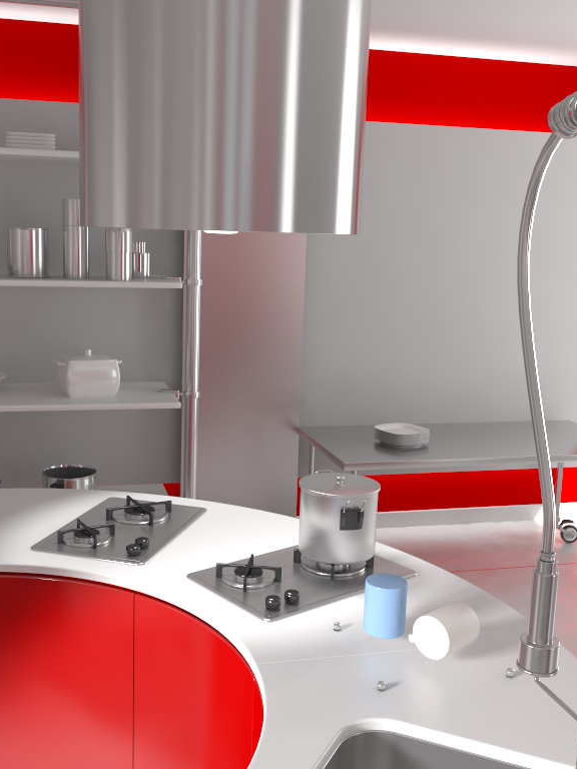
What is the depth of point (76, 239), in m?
3.672
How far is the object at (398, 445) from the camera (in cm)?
420.8
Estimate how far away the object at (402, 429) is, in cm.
419.9
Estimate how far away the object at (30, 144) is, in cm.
370.4
